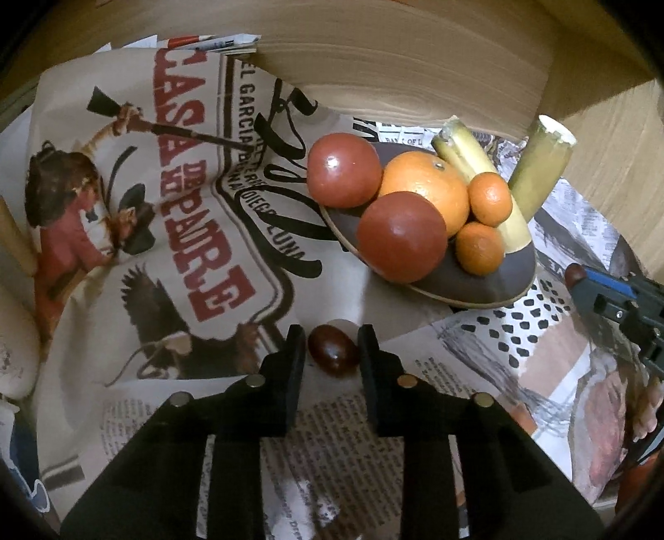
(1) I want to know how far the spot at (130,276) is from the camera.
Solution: Somewhere near 13.0 centimeters.
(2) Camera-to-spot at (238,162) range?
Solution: It's roughly 18.6 centimeters from the lens.
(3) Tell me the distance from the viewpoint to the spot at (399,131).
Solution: Close to 31.3 centimeters.
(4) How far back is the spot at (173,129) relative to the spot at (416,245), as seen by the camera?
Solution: 2.9 centimeters more distance.
